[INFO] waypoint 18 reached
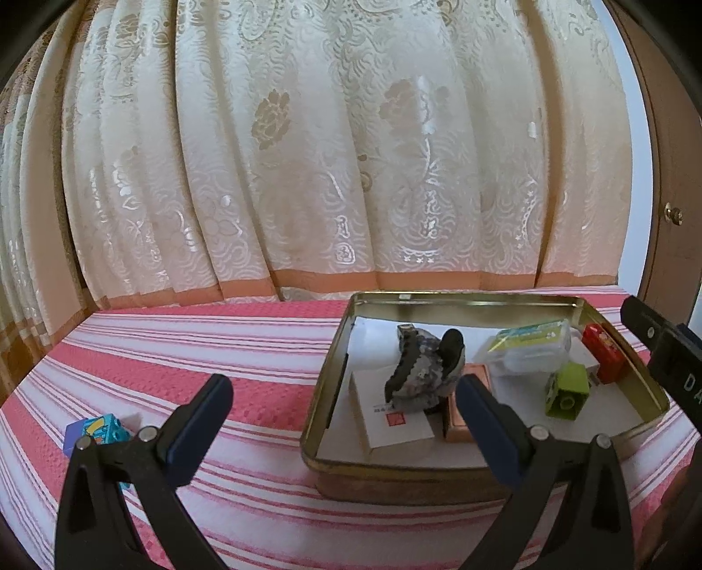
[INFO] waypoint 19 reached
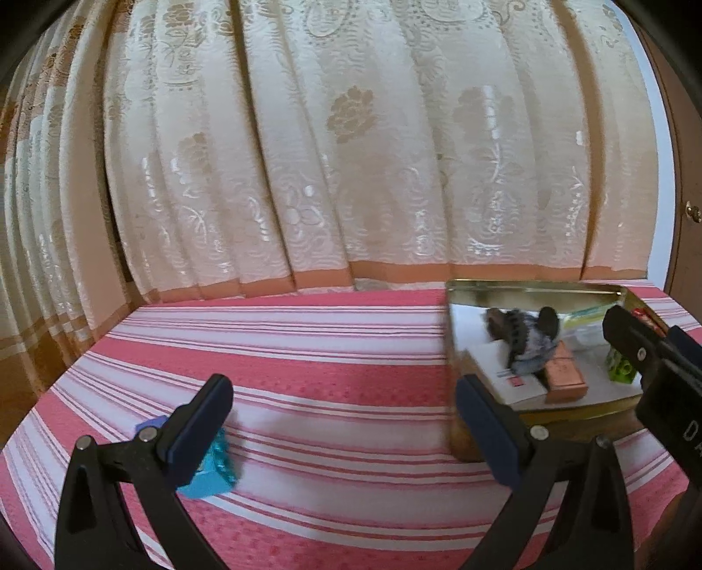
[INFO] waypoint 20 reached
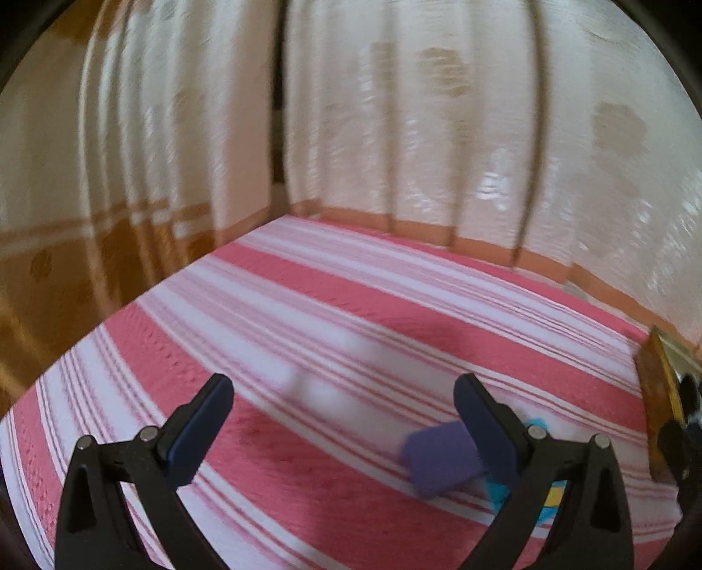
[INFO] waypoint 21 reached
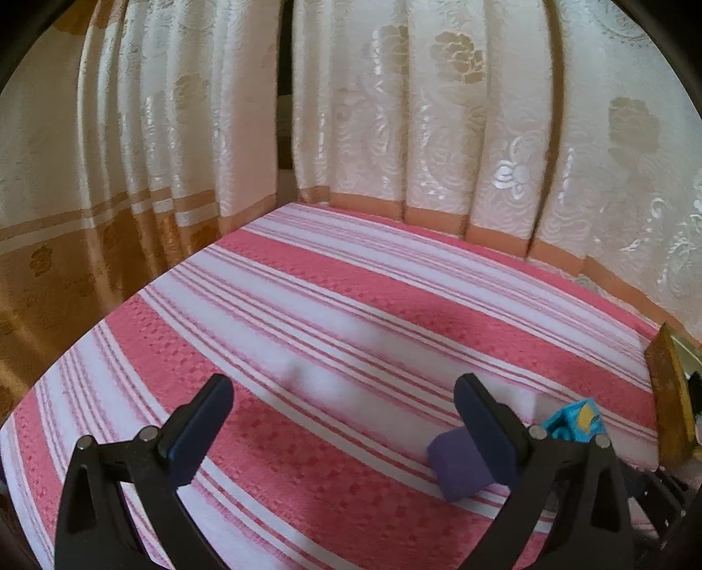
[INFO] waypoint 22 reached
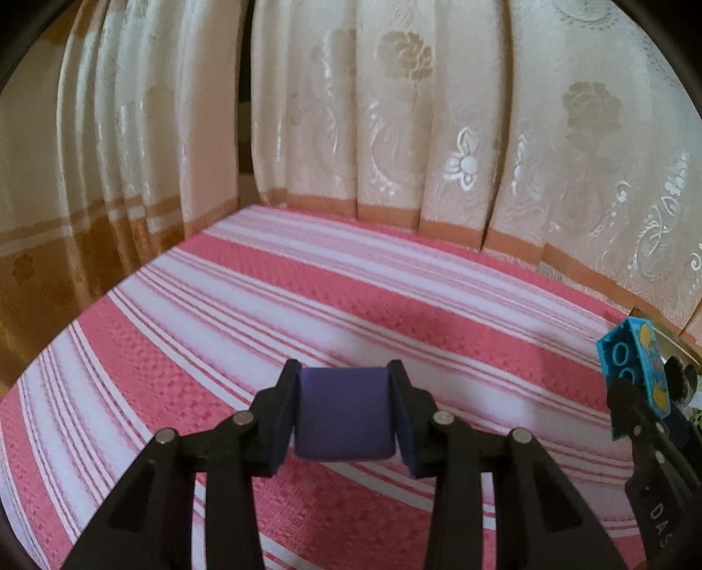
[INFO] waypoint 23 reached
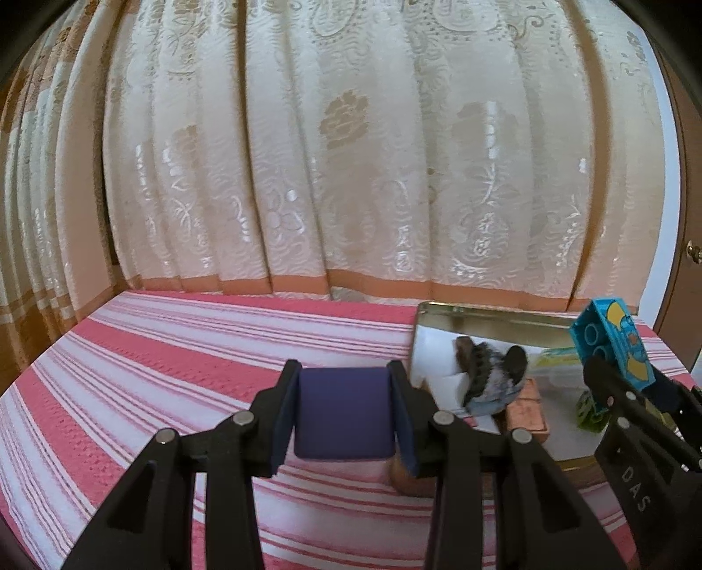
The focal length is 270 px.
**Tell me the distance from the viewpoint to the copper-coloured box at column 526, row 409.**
6.8 in

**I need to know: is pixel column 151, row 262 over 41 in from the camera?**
no

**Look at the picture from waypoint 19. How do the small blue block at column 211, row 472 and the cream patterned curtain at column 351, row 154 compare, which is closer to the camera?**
the small blue block

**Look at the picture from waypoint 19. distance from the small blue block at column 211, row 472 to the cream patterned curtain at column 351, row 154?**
15.3 in

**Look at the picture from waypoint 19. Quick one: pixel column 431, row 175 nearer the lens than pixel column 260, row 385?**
no

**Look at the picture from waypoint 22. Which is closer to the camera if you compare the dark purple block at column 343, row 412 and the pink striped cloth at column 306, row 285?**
the dark purple block

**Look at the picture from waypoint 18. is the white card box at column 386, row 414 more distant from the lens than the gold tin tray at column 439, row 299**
no

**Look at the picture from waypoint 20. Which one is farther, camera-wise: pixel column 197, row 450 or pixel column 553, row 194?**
pixel column 553, row 194

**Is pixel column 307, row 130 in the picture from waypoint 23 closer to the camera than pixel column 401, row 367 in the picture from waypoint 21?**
no

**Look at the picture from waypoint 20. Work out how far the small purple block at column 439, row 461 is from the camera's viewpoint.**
4.6 in

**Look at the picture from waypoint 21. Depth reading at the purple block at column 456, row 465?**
4.3 in

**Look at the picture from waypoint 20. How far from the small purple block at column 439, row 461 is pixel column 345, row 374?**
3.7 in

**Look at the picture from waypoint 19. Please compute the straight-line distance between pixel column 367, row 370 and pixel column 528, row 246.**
12.6 in

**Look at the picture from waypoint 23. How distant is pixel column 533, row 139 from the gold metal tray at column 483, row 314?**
10.9 in

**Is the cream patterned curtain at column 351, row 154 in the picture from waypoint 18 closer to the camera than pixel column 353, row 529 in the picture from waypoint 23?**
no

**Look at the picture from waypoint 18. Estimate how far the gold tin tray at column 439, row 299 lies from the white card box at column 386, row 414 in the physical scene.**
6.1 in

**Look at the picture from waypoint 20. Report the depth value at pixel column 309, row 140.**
14.6 in

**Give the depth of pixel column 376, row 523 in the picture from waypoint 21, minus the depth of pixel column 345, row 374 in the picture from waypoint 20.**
-3.6 in

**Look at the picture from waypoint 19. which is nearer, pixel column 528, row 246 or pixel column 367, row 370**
pixel column 367, row 370

